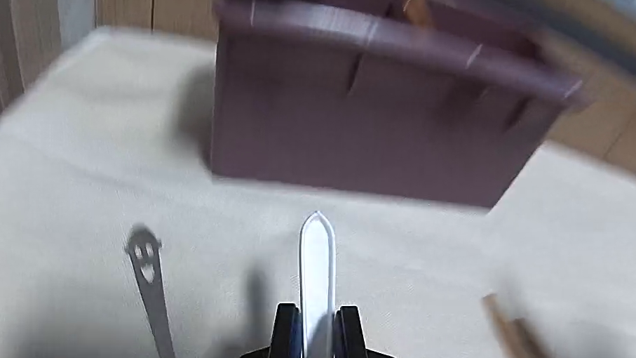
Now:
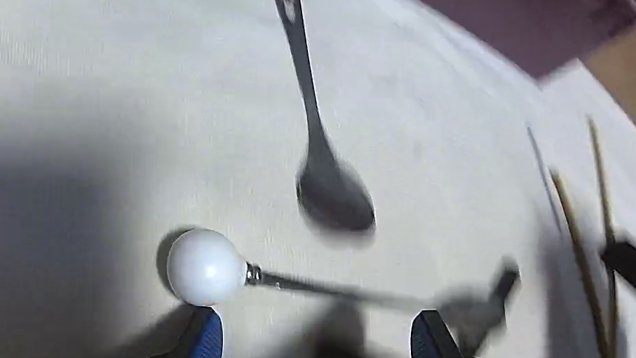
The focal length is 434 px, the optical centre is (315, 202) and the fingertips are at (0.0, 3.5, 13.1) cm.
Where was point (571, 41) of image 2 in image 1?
[508, 148]
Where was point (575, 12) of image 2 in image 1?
[490, 123]
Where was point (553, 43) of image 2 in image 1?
[486, 160]
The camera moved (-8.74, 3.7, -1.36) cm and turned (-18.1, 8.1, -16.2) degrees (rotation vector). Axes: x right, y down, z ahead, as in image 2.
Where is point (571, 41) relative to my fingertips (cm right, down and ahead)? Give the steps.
Same point in image 1: (508, 148)
Lens distortion: too large to triangulate
Estimated depth ≈ 24.1 cm
Right of the camera ≈ 17.3 cm
Down from the camera ≈ -10.8 cm
From the fingertips = (right, down, depth) - fingertips = (17.3, -10.8, 24.1) - (0.0, 3.5, 13.1) = (17.3, -14.3, 11.0) cm
If I closed now, would that point be between the fingertips? no
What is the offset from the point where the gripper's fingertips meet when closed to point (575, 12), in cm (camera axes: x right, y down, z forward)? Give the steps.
Same point in image 1: (490, 123)
Lens distortion: too large to triangulate
Estimated depth ≈ 21.7 cm
Right of the camera ≈ 16.3 cm
Down from the camera ≈ -11.9 cm
From the fingertips = (right, down, depth) - fingertips = (16.3, -11.9, 21.7) - (0.0, 3.5, 13.1) = (16.3, -15.4, 8.6) cm
If I closed now, would that point be between the fingertips? no
